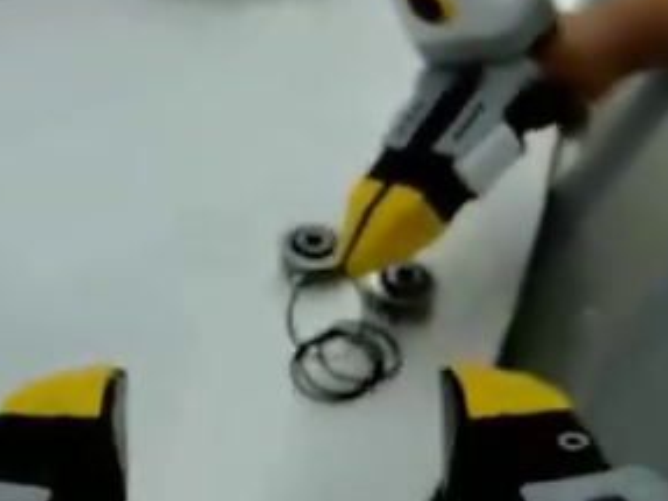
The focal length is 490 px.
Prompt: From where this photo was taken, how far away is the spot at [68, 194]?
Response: 351 mm.

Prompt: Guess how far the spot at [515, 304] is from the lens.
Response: 305 mm.

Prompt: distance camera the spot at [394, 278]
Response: 288 mm.

